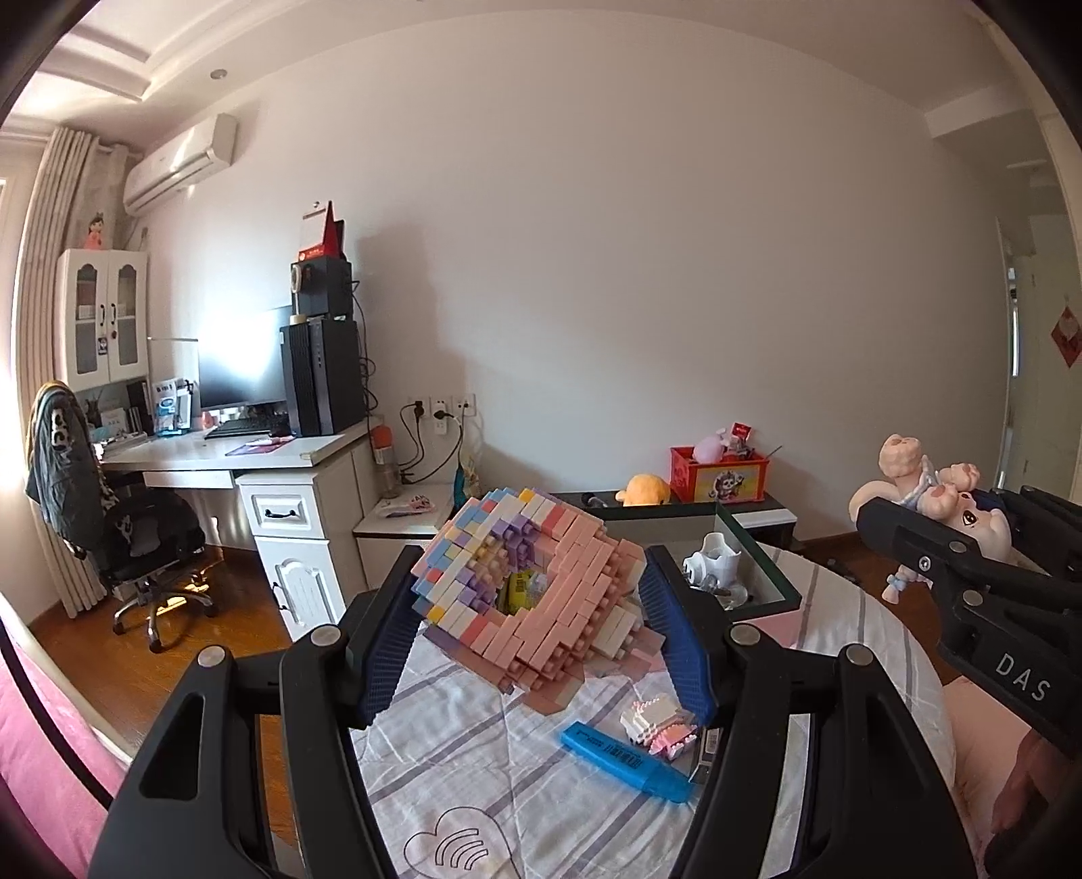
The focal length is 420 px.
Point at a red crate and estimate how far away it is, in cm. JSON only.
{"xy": [693, 480], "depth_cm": 136.6}
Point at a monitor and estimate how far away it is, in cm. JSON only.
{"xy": [242, 349], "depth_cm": 133.9}
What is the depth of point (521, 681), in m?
0.079
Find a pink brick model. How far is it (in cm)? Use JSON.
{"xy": [583, 627], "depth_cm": 8.6}
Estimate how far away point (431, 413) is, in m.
1.538
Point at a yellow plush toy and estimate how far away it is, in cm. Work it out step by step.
Location: (648, 489)
Endpoints: (624, 489), (670, 489)
Span in the image = 670 - 624 = 46 px
Actual span ≈ 15.2 cm
Distance = focal length * actual span / span in the image = 420 * 15.2 / 46 = 138.8 cm
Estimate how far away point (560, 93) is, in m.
1.242
